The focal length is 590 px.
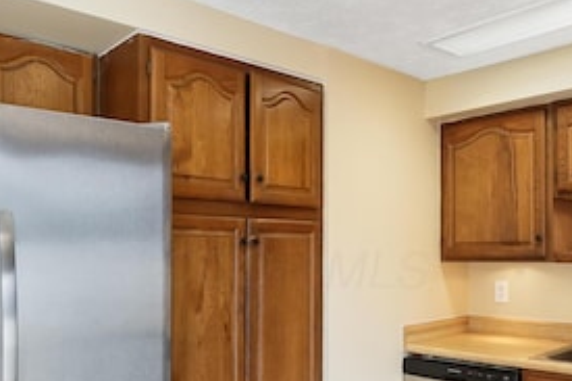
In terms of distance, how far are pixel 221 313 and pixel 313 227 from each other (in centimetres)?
65

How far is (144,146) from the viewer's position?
6.25 ft

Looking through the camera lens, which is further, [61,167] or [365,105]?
[365,105]

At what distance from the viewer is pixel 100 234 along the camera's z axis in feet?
5.85

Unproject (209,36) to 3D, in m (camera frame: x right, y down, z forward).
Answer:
(-0.31, -0.61, 2.51)

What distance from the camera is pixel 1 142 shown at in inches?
64.5

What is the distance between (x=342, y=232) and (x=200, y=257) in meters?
0.84

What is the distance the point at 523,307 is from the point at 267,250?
5.56ft

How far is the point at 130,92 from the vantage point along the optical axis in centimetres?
235

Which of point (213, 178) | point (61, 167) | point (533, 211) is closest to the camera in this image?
point (61, 167)

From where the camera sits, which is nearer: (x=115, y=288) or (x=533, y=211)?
(x=115, y=288)

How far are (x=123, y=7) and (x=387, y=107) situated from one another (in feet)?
4.98

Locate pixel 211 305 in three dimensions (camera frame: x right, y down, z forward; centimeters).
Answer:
(-31, 48, 237)

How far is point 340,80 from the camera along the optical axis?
301 cm

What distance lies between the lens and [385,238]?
3.14 metres

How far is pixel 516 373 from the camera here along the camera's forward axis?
2.64 meters

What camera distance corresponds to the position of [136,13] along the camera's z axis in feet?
7.56

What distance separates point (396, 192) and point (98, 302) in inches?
75.1

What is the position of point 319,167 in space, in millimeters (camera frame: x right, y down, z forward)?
(161, -95, 2862)

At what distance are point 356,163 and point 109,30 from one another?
4.38 feet

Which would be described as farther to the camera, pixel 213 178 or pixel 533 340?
pixel 533 340

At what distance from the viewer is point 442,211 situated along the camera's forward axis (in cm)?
347

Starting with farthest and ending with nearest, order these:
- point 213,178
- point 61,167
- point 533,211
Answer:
point 533,211 → point 213,178 → point 61,167
